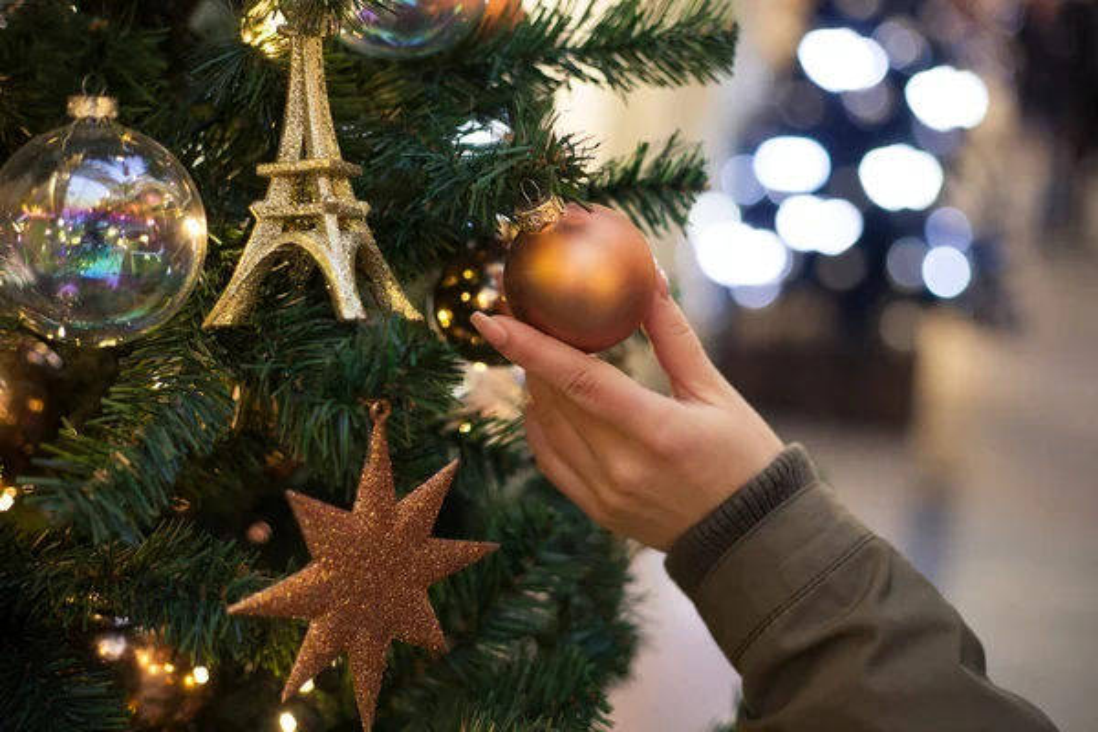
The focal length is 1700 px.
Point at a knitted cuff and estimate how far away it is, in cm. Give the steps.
Pixel: (738, 516)
Edge pixels: (672, 575), (807, 454)
Size in pixels = √((807 − 672)² + (575 − 454)²) = 181 px
True size ≈ 9.1 cm
Distance from the camera = focal length × true size / size in pixels = 1700 × 9.1 / 181 = 85.5 cm
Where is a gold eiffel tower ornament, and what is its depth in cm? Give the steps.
Pixel: (312, 204)
Edge pixels: (304, 35), (341, 317)
Size in pixels = √((341 − 304)² + (317 − 35)²) = 284 px
True size ≈ 12.5 cm
Distance from the camera = focal length × true size / size in pixels = 1700 × 12.5 / 284 = 74.8 cm
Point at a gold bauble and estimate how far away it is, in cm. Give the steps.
Pixel: (581, 275)
Edge pixels: (518, 218), (641, 322)
Size in pixels = √((641 − 518)² + (322 − 218)²) = 161 px
True size ≈ 7.1 cm
Distance from the camera = focal length × true size / size in pixels = 1700 × 7.1 / 161 = 75.0 cm
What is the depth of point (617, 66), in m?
0.875
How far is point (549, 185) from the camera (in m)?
0.721
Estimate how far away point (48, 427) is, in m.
0.781
